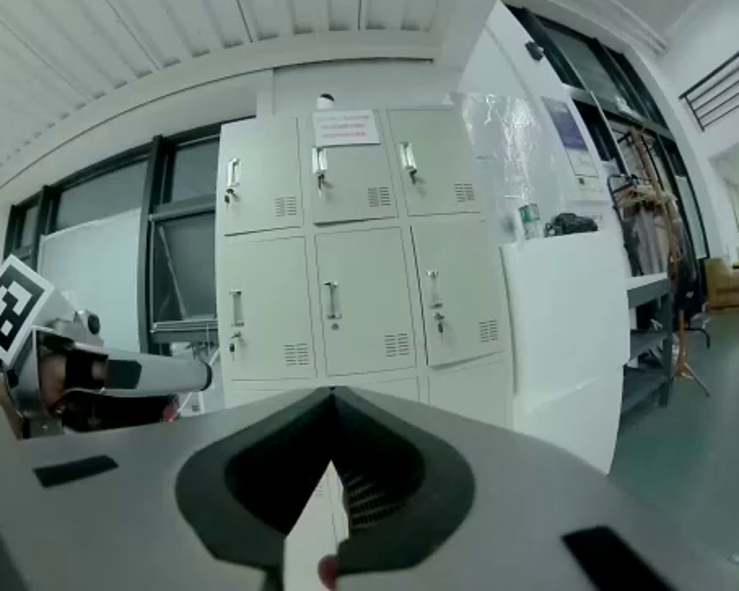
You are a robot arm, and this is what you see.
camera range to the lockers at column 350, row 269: 70.7 cm
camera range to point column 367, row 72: 125.2 cm
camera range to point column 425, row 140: 74.8 cm
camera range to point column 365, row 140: 72.0 cm
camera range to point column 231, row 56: 101.1 cm
